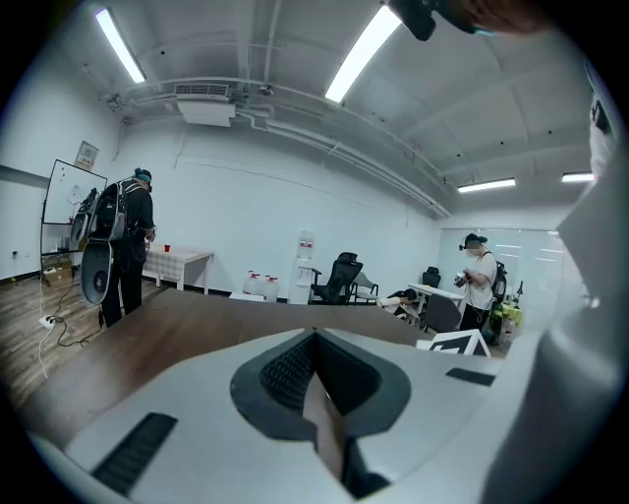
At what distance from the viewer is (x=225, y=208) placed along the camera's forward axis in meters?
2.403

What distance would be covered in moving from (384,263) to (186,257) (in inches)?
154.08

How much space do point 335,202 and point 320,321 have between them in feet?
8.895

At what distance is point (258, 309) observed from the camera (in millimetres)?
778

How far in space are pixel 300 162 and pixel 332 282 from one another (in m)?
2.405

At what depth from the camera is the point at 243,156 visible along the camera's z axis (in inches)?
94.25

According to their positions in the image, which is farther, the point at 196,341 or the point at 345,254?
the point at 345,254

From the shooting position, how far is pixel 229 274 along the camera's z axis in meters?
2.532

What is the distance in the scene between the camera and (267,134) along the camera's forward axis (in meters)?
2.479

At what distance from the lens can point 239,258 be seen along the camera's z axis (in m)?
2.563

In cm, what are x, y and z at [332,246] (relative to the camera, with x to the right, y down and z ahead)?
(37.0, -13.9, 309.1)

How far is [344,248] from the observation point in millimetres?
3176

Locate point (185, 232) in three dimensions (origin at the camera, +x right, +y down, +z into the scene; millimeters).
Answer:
(-2370, -373, 2197)

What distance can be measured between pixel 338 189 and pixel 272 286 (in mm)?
2373

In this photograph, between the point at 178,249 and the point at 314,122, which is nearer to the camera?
the point at 178,249

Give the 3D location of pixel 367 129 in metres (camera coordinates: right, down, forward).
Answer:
(1.099, -2.619, 2.512)

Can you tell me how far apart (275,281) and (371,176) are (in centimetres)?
320.1

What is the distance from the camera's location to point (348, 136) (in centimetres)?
271.3

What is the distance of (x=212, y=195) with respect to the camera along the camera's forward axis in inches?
90.68

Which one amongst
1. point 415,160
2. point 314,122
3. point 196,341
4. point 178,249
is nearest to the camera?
point 196,341

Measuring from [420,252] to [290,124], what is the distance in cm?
459.7

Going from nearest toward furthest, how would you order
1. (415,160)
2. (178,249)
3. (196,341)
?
1. (196,341)
2. (178,249)
3. (415,160)

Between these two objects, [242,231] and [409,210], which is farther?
[409,210]
